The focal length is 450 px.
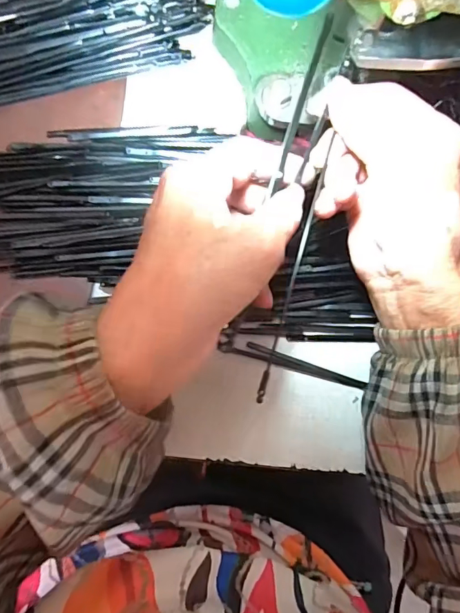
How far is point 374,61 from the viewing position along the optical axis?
23.3 cm

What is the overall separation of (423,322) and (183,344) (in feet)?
0.425

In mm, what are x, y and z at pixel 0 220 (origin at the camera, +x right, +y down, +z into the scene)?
(-146, -55, 285)

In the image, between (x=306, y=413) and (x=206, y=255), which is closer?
(x=206, y=255)

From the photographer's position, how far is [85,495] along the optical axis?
180 millimetres

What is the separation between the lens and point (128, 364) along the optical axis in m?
0.170

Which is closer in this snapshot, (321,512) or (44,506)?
(44,506)

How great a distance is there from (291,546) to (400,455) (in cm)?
14.8

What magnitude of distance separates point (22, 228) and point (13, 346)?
0.150 m

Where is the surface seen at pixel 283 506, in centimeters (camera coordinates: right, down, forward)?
(5.4, 20.1, 45.1)

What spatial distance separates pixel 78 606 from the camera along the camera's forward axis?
0.254 m

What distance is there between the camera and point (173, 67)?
1.041ft

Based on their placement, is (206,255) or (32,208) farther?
(32,208)

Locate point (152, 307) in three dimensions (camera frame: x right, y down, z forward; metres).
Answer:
(-0.030, 0.000, 0.171)

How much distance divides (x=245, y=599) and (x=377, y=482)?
11.3 centimetres

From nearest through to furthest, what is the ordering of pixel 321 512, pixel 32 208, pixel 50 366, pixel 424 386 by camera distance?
pixel 50 366 → pixel 424 386 → pixel 32 208 → pixel 321 512

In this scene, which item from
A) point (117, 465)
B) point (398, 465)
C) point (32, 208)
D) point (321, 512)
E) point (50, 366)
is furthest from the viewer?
point (321, 512)

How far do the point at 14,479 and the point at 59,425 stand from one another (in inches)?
0.92

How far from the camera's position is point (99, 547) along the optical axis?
0.338m

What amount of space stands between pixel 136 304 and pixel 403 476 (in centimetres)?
18.4

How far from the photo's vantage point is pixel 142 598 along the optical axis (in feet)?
0.879

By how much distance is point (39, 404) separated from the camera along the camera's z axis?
161 millimetres

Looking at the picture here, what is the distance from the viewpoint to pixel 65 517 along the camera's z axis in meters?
0.176
